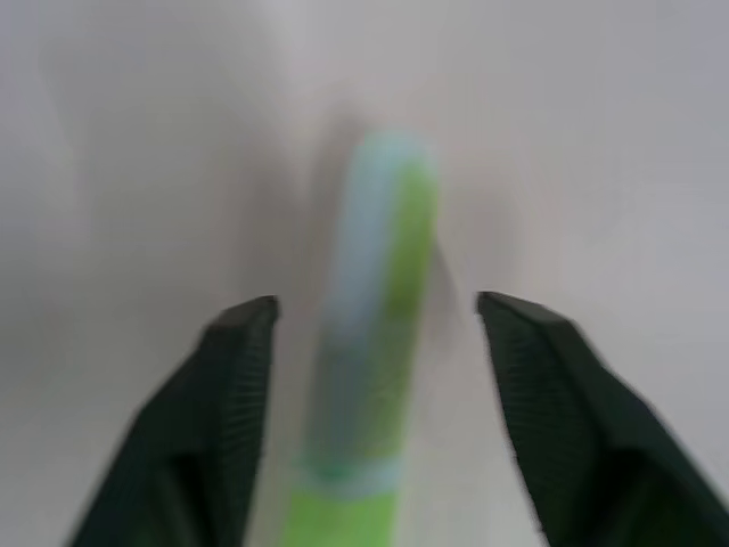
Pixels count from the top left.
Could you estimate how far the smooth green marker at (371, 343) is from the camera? ~9.4 centimeters
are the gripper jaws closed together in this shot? No, there's an open gap between them.
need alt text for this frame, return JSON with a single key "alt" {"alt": "Blurry close-up of a green and pale blue stick-shaped object on a light grey surface between two dark gripper fingers"}
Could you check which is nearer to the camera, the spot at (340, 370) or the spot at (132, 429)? the spot at (132, 429)
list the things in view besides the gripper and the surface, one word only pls marker
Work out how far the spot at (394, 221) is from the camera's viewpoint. ~10.1 centimeters
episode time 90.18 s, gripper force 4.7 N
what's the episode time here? 90.18 s
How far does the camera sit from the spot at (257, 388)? ~7.8 centimeters
